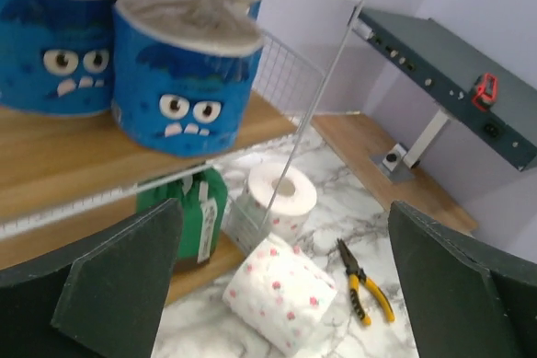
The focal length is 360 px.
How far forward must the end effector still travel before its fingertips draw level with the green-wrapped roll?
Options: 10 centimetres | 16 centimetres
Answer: 16 centimetres
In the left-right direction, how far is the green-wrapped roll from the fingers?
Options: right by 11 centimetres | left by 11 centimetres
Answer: left by 11 centimetres
